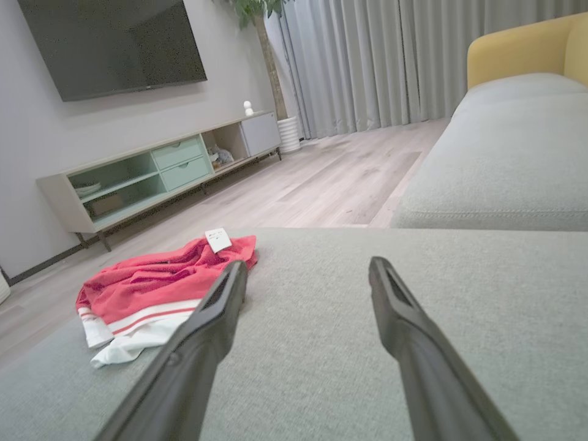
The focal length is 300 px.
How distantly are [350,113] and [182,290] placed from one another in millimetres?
3733

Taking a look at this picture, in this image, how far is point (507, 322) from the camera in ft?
0.694

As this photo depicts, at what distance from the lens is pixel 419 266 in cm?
30.9

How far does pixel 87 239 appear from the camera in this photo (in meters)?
2.061

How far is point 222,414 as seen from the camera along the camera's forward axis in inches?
8.35

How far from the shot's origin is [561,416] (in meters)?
0.145

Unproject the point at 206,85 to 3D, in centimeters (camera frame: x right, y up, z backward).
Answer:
(-78.8, 121.7, -286.0)

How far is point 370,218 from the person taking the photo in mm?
1365

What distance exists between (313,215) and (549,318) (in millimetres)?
1377

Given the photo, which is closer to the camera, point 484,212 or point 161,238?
point 484,212

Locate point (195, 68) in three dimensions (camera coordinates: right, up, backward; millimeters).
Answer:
(-821, 1270, -2653)

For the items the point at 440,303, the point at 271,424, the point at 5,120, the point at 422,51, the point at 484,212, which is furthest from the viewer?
the point at 422,51

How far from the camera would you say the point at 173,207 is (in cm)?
250.0

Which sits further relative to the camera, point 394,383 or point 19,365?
point 19,365

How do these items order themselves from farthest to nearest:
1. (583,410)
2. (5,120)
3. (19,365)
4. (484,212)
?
(5,120) → (484,212) → (19,365) → (583,410)

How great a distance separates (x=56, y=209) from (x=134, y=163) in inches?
21.90

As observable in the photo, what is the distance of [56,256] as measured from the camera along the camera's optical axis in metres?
1.923

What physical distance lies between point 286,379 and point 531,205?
1.537ft

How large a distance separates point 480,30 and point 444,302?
137.99 inches

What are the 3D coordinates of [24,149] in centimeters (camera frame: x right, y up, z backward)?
(-156.7, 41.2, -179.7)

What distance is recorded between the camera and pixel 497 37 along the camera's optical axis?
7.044ft

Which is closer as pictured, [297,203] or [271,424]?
[271,424]

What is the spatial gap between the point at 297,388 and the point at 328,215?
1.331m
